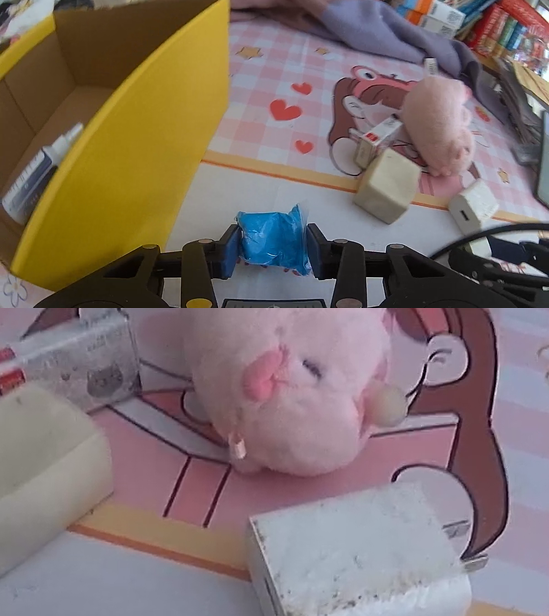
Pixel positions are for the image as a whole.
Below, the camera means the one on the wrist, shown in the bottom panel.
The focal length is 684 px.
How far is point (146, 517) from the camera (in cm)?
21.6
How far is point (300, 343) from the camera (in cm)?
19.1
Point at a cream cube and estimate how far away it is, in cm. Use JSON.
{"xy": [12, 494], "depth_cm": 18.7}
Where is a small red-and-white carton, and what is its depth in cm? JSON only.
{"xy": [61, 366], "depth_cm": 22.5}
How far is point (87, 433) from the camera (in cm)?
19.9
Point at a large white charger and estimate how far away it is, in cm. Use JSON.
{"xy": [358, 581], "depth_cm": 16.9}
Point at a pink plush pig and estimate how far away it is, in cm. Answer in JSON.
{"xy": [292, 329], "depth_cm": 19.2}
